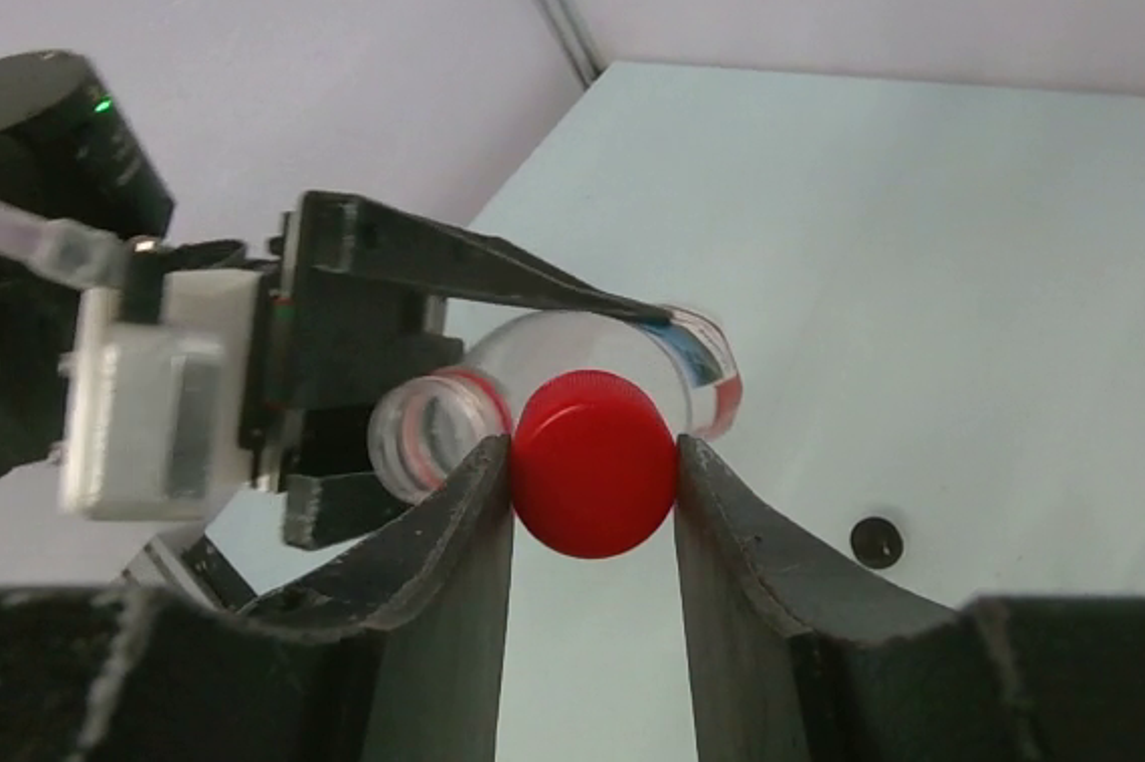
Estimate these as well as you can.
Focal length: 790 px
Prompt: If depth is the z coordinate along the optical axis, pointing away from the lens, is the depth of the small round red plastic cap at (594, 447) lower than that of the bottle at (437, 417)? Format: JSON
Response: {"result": "yes"}

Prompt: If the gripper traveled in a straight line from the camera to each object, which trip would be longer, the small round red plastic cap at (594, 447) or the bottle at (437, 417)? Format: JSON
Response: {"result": "the bottle"}

